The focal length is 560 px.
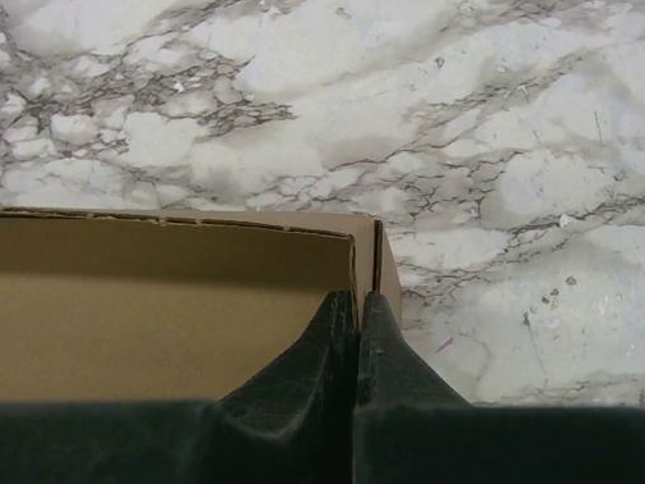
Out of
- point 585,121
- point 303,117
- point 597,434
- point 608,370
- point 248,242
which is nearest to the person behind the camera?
point 597,434

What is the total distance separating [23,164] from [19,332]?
27.9 cm

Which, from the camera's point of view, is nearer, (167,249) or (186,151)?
(167,249)

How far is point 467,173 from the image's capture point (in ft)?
1.129

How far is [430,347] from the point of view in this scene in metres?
0.328

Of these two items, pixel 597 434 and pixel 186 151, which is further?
pixel 186 151

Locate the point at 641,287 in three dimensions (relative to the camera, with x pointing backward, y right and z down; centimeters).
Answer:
(-30.6, 18.7, 2.7)

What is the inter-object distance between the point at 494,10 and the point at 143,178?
0.872ft

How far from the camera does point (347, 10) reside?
388mm

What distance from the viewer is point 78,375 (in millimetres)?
183

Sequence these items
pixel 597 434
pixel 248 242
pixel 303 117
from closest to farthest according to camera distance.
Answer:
1. pixel 597 434
2. pixel 248 242
3. pixel 303 117

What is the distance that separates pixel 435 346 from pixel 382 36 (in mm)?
211

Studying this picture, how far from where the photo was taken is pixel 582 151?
0.330m

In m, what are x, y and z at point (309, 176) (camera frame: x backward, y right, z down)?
(-0.369, -0.008, -0.043)

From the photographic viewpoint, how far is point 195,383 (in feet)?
0.572

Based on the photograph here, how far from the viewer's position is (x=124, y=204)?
39.6 centimetres

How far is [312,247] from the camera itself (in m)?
0.172

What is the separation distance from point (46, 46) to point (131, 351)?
353 millimetres

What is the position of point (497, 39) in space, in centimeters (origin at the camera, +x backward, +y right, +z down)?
(-35.8, 11.7, -13.5)

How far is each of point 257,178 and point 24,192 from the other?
6.82 inches

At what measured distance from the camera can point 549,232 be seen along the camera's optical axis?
0.325m

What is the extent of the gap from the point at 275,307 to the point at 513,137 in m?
0.235

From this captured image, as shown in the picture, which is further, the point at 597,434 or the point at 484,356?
the point at 484,356
